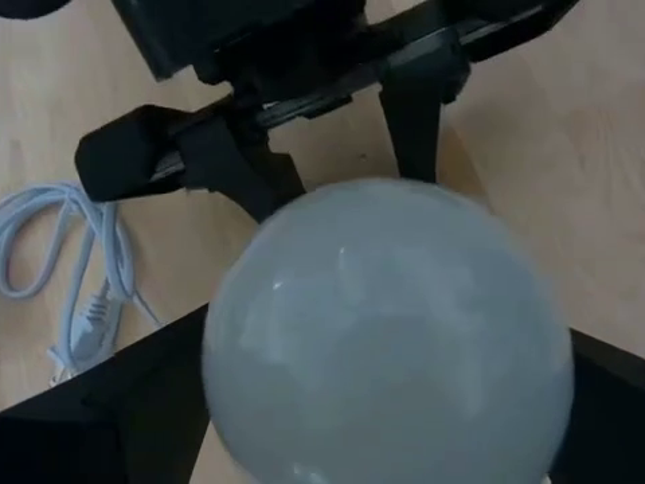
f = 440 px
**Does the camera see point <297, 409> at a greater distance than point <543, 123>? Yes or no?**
no

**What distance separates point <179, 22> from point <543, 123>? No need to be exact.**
about 17 centimetres

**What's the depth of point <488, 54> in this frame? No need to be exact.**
about 18 centimetres

